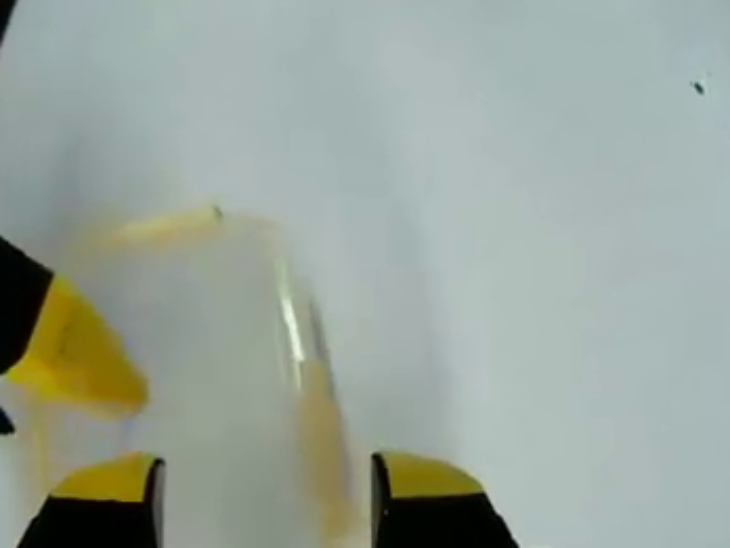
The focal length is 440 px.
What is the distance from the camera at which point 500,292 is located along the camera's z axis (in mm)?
217

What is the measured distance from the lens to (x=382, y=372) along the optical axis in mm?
207

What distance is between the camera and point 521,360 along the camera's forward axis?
0.209m

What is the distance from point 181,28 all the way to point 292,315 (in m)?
0.228

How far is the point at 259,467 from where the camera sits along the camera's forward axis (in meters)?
0.194

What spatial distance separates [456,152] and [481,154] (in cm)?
1.5

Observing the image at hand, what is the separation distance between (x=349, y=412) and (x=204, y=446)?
7.3 cm

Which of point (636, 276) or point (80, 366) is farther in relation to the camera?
point (636, 276)

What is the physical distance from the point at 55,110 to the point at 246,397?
0.252m

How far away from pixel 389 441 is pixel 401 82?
0.199 m

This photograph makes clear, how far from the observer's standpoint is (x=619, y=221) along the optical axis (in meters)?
0.228

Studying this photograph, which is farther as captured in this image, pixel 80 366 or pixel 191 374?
pixel 191 374

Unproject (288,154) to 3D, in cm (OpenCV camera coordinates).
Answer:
(-4.1, -6.6, 23.7)

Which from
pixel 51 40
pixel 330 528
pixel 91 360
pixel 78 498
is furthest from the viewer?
pixel 51 40

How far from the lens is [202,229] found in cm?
22.5

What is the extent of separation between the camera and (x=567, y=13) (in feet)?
0.894

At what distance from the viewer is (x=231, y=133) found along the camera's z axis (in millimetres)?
240

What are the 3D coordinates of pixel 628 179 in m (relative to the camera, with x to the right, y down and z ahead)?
(0.166, -0.053, 0.235)

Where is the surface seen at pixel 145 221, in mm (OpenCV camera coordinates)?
(-123, -29, 227)

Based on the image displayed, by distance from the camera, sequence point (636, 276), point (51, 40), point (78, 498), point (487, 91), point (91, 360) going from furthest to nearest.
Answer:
point (51, 40)
point (487, 91)
point (636, 276)
point (91, 360)
point (78, 498)

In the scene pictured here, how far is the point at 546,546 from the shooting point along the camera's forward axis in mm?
183

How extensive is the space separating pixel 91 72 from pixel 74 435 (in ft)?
0.849

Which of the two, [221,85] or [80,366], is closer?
[80,366]
